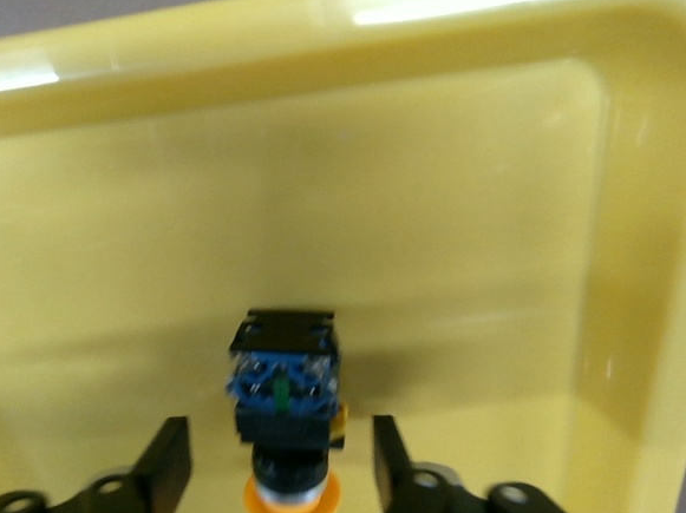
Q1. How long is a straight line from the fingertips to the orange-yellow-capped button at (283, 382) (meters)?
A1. 0.029

